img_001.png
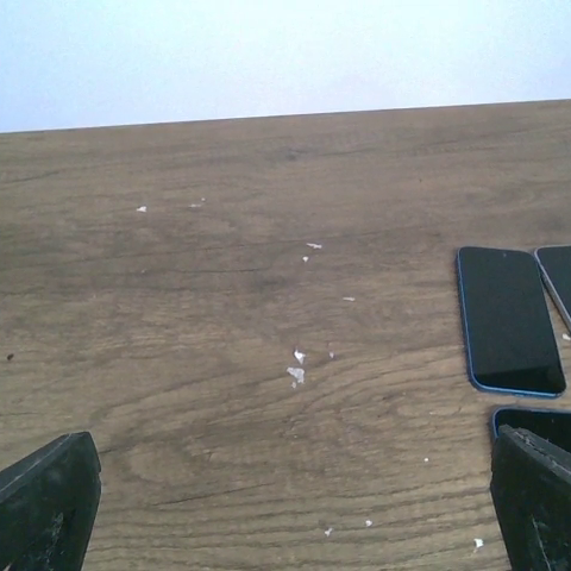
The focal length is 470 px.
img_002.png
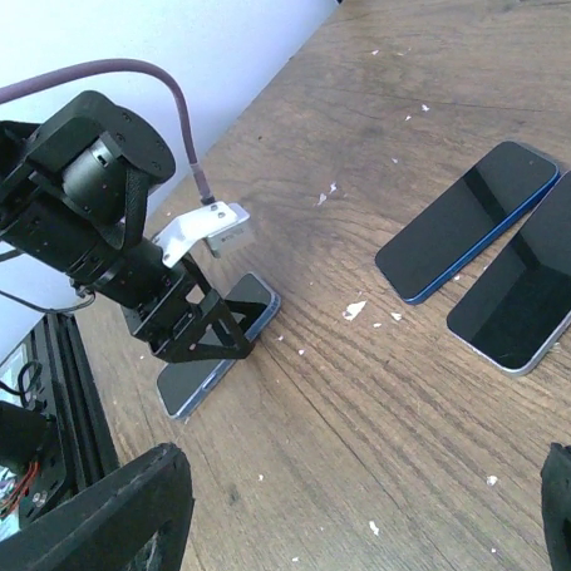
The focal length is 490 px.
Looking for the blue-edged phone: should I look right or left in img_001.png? right
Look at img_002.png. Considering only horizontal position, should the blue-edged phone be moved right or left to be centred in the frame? left
